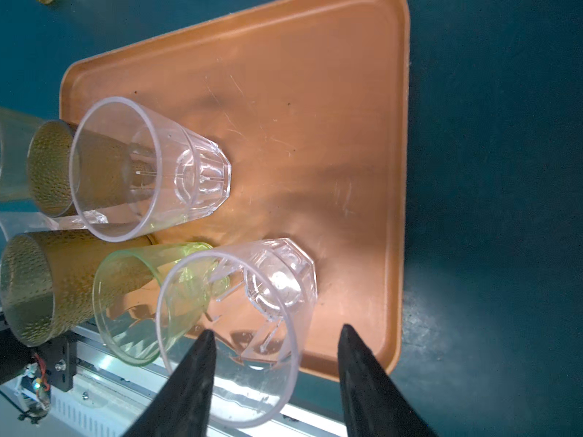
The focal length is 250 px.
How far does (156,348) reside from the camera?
0.171 m

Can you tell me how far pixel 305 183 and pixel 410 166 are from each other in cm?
7.5

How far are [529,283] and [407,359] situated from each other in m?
0.087

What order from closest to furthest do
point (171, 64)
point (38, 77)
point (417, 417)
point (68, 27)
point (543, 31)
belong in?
point (417, 417)
point (543, 31)
point (171, 64)
point (68, 27)
point (38, 77)

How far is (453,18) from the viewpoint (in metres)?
0.163

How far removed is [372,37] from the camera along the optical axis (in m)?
0.175

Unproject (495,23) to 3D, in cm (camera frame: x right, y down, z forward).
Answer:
(12.7, -11.5, 15.7)

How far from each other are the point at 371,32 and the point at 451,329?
0.657ft

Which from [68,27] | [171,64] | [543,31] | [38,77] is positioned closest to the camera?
[543,31]

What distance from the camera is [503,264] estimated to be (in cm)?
16.8

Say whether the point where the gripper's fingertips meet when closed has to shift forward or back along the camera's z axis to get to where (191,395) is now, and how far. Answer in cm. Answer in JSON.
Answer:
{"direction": "back", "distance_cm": 2.6}

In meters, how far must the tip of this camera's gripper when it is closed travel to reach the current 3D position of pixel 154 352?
0.116

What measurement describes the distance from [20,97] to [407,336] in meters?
0.558

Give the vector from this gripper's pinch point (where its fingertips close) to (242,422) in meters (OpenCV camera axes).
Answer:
(-0.015, 0.045, 0.023)

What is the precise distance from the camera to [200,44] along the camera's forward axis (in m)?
0.218

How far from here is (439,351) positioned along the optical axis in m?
0.183

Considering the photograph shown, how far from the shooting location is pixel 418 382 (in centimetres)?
18.8

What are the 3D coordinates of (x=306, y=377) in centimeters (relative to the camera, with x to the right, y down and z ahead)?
(1.1, 12.1, 21.4)

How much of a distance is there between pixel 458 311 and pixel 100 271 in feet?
0.811

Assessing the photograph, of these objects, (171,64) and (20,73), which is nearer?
(171,64)

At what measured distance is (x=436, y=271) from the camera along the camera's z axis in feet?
0.588

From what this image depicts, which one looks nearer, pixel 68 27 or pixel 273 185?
pixel 273 185

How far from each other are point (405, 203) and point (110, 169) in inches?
8.59

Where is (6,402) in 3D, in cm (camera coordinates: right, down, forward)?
(-44.2, 26.7, 36.6)

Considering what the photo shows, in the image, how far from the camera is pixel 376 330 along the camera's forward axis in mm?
192

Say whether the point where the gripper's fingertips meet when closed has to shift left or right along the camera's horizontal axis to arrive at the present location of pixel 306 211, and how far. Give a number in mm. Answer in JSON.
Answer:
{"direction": "right", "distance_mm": 20}

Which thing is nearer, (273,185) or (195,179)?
(195,179)
